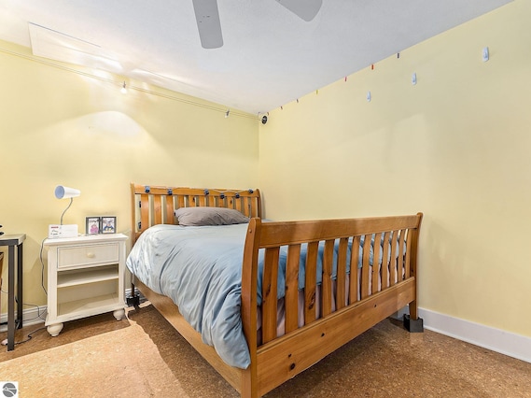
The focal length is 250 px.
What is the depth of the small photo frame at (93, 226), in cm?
237.7
